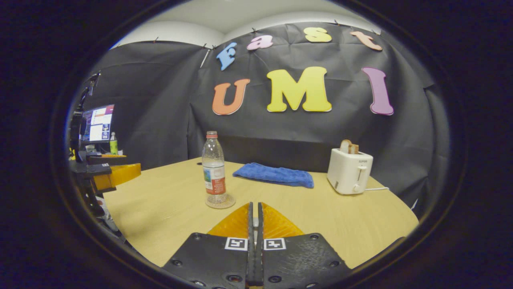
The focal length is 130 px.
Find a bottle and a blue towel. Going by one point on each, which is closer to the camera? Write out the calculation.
Bottle: at (213, 157), depth ≈ 30.5 cm
Blue towel: at (282, 176), depth ≈ 55.7 cm
Compare the depths: 30.5 < 55.7
Closer: bottle
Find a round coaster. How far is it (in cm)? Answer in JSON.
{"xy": [227, 204], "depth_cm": 33.6}
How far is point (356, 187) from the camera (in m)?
0.331
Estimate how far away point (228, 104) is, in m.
0.842
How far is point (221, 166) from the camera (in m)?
0.320
